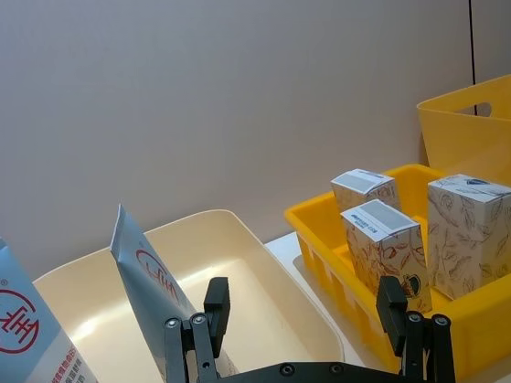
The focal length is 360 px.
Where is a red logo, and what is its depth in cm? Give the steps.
Pixel: (19, 324)
Edge pixels: (19, 293), (19, 352)
Size in the image = 352 − 293 = 59 px
Physical size ≈ 3.4 cm
Depth = focal length × physical size ÷ size in the image = 360 × 3.4 ÷ 59 = 20.7 cm
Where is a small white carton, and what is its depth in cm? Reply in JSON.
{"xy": [472, 210], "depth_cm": 26.2}
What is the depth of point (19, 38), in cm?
35.1
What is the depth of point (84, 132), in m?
0.396
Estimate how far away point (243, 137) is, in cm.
46.2
